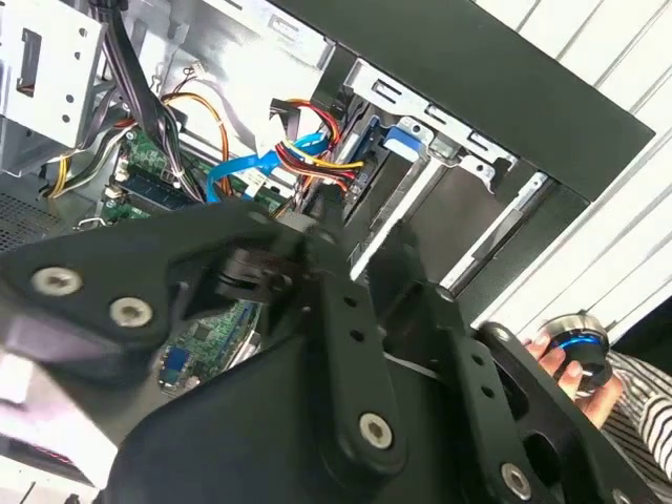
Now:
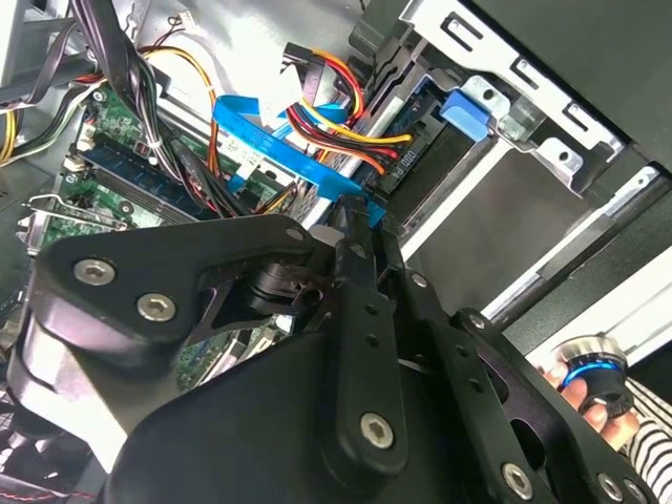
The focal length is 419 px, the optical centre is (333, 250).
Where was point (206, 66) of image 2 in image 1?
[216, 105]
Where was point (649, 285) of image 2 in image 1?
[619, 265]
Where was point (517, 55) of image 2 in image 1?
[427, 103]
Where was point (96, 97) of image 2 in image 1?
[128, 136]
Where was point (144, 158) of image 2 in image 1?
[169, 183]
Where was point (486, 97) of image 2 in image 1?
[415, 130]
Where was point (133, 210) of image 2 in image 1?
hidden
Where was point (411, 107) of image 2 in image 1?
[368, 138]
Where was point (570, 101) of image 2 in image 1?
[471, 131]
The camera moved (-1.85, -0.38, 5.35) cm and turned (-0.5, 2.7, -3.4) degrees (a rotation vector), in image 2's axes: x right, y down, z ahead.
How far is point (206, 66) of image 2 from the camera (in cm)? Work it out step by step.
In image 1: (216, 105)
Lens distortion: small
Without the rotation = (216, 105) rotated by (0.5, -2.7, 3.4) degrees = (203, 91)
Parallax in y = 91 - 66 = 25 px
Pixels from centre = 91 - 250 = -159 px
Depth = (focal length · move down - pixels from centre · move ahead) / parallax = (419 · (-0.38) - (-159) · 5.35) / 25 = (-159.22 - (-850.65)) / 25 = 691.43 / 25 = 27.7 cm
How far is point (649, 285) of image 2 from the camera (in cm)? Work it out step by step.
In image 1: (619, 265)
Lens distortion: small
Without the rotation = (619, 265) rotated by (0.5, -2.7, 3.4) degrees = (590, 277)
Parallax in x = 590 - 649 = -59 px
Pixels from centre = 590 - 333 = 257 px
Depth = (focal length · move right - pixels from centre · move ahead) / parallax = (419 · (-1.85) - 257 · 5.35) / (-59) = (-775.15 - 1374.95) / (-59) = -2150.1 / (-59) = 36.4 cm
